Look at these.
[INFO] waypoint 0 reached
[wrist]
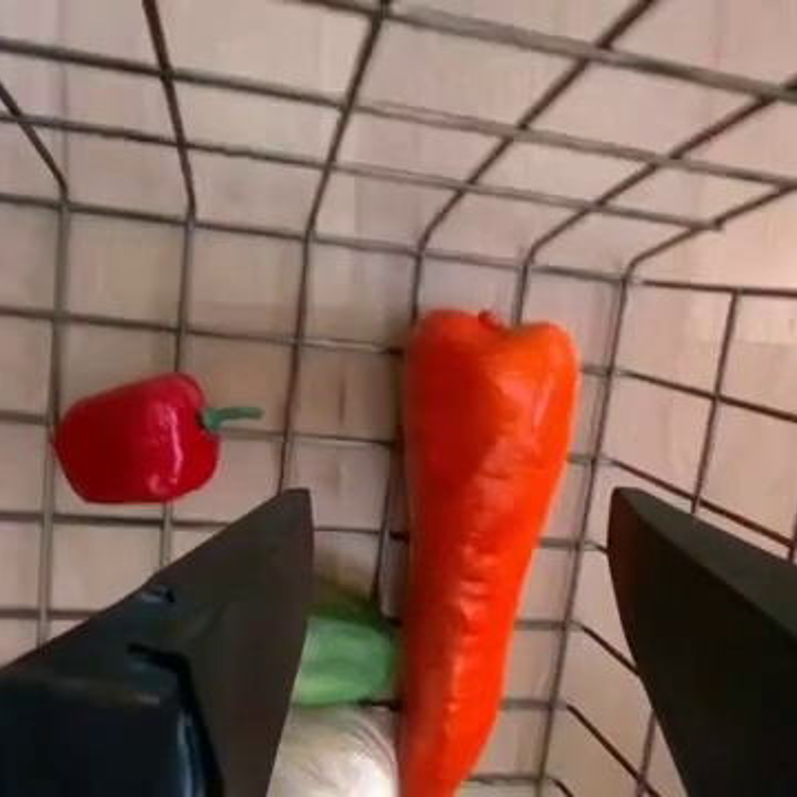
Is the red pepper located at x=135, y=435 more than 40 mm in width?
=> no
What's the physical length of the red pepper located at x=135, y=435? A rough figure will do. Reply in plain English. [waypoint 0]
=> The maximum extent of the red pepper located at x=135, y=435 is roughly 48 mm.
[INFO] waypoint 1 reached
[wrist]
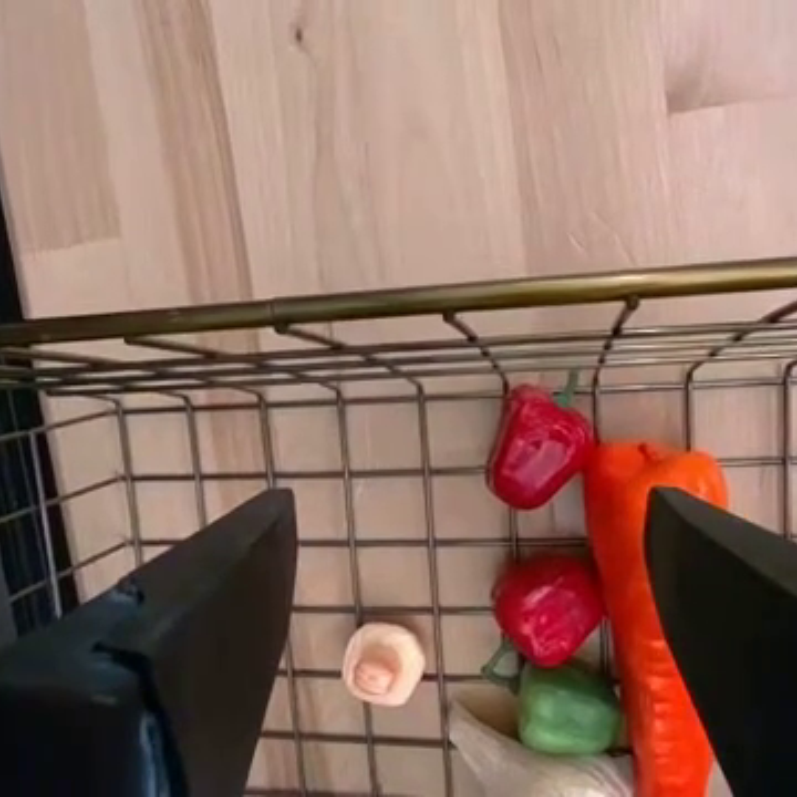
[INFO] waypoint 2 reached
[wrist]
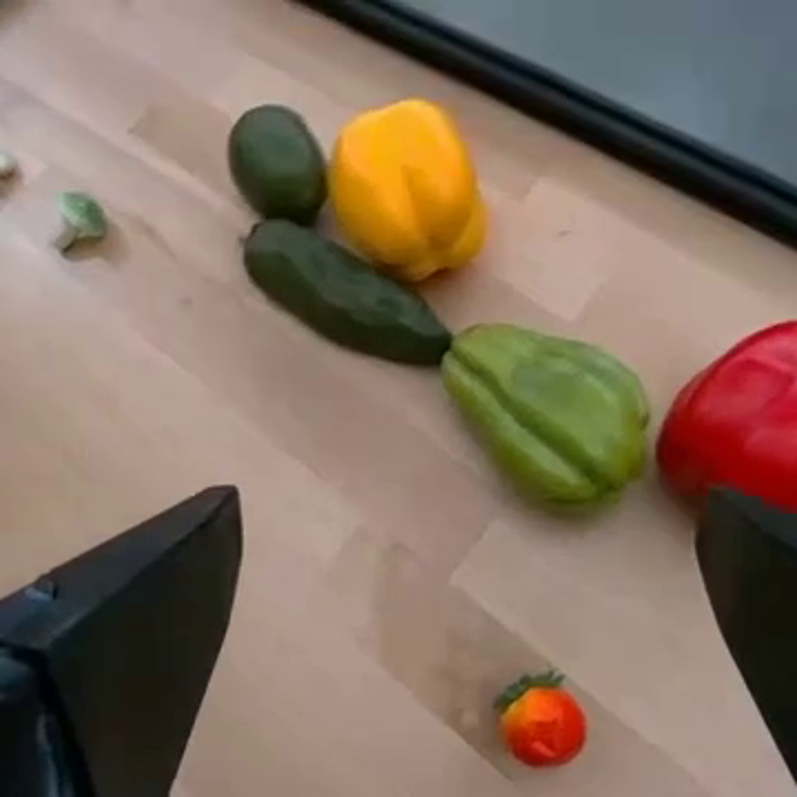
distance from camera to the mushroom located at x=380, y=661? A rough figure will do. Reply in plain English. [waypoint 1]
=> The picture puts the mushroom located at x=380, y=661 at a depth of 254 mm.
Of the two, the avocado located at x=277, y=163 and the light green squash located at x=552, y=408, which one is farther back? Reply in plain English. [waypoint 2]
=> Looking at the avocado located at x=277, y=163 and the light green squash located at x=552, y=408, the one further back is the avocado.
